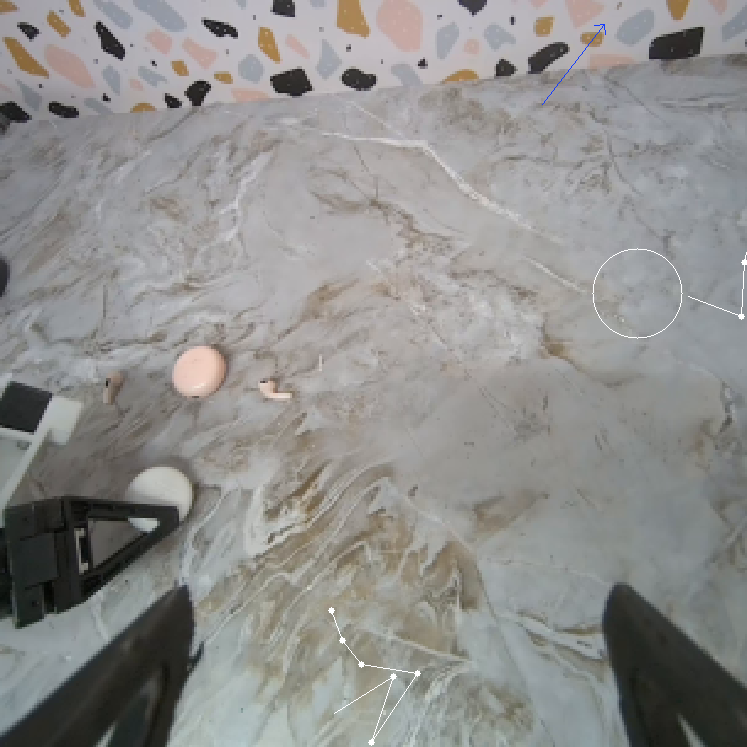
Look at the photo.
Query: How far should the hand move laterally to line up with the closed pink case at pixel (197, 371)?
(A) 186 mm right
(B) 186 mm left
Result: (B)
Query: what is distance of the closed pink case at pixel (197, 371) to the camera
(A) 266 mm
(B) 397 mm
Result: (B)
